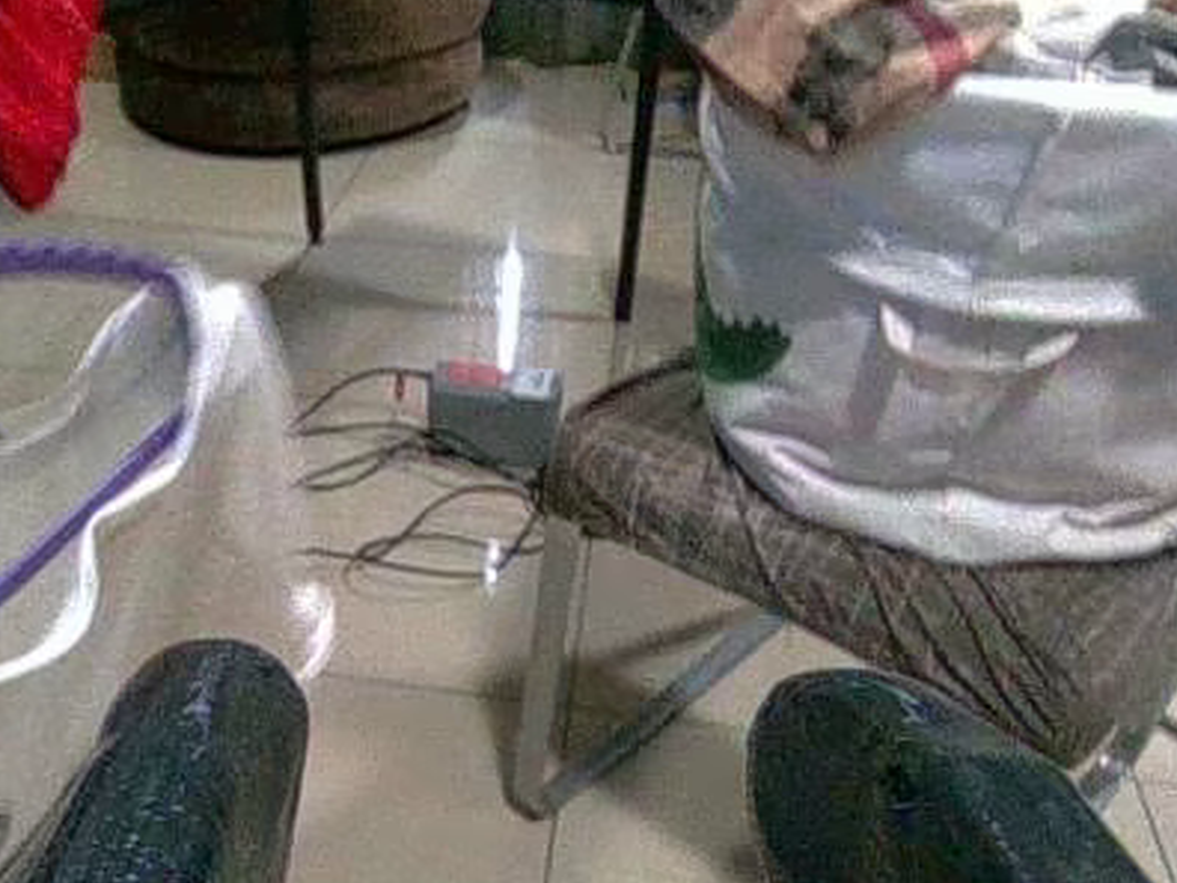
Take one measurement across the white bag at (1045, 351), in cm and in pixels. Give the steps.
Real span ≈ 24.9 cm
Opposite edges: (1041, 556), (1052, 80)
Span in the image = √((1052 - 1041)² + (556 - 80)²) = 476 px
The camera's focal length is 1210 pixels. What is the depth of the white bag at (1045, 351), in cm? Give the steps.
Depth = focal length · real span / span in the image = 1210 · 24.9 / 476 = 63.3 cm
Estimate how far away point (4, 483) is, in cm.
28.6
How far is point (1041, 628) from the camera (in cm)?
63.8
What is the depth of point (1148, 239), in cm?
57.3
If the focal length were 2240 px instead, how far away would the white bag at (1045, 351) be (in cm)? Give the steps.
Depth = focal length · real span / span in the image = 2240 · 24.9 / 476 = 117.2 cm
